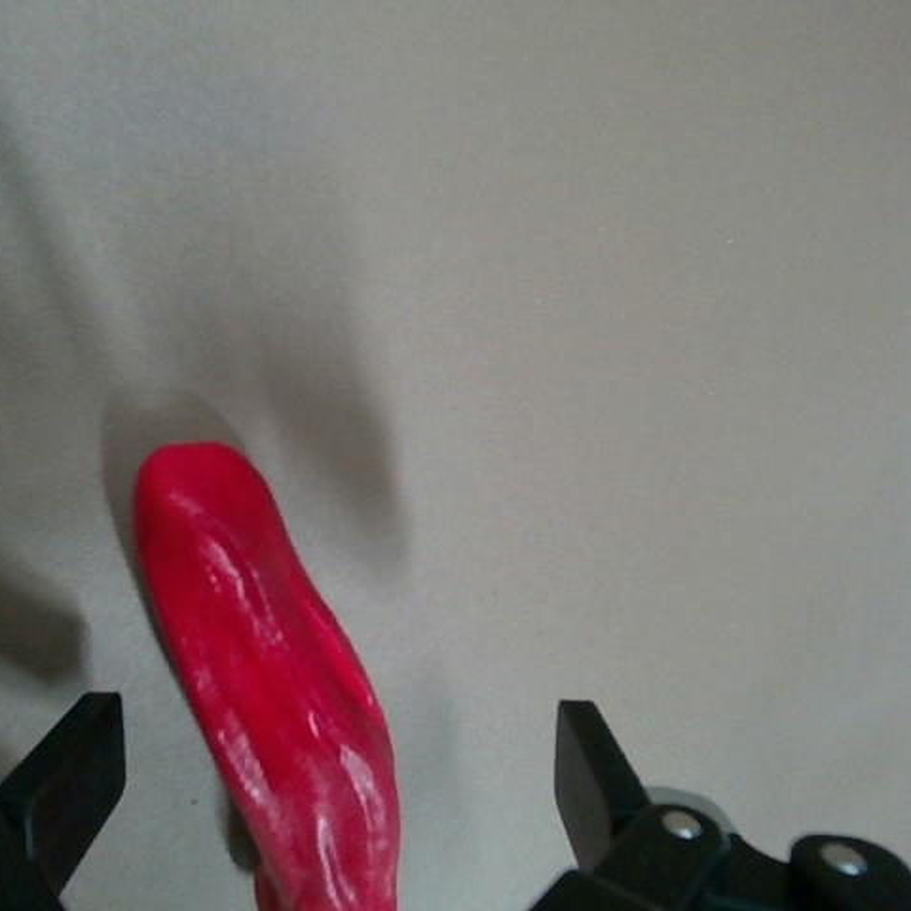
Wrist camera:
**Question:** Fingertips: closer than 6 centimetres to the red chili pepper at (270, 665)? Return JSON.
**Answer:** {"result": true}

